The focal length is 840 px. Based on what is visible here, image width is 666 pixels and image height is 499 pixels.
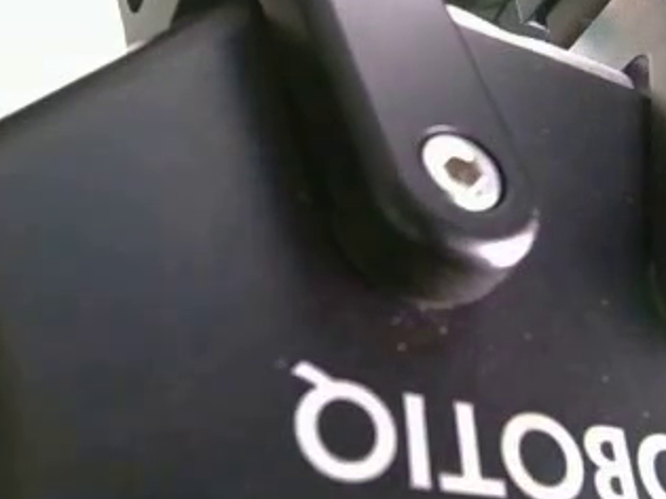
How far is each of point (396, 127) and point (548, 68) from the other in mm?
36

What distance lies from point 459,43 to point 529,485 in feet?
0.147

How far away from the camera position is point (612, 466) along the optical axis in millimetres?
74

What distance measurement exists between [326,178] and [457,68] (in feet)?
0.061

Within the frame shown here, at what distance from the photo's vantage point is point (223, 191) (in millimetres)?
75

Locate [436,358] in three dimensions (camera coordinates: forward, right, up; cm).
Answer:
(7.3, 0.9, -1.0)

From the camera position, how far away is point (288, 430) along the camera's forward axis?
0.212 feet

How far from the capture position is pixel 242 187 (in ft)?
0.249

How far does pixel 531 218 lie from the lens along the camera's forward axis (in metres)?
0.076

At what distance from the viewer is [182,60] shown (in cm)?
8.2

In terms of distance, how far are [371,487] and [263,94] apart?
3.9cm

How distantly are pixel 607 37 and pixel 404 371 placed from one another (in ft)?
0.256

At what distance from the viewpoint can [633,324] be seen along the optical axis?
0.277 ft

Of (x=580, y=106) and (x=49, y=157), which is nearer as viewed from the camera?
(x=49, y=157)

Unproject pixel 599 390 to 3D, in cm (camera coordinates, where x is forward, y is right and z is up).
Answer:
(7.8, 2.5, -1.3)

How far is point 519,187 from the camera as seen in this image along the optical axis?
77 millimetres

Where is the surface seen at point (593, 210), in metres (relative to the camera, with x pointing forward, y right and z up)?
(0.091, 0.029, 0.004)

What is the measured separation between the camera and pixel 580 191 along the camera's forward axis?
0.302 feet

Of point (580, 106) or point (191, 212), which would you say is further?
point (580, 106)
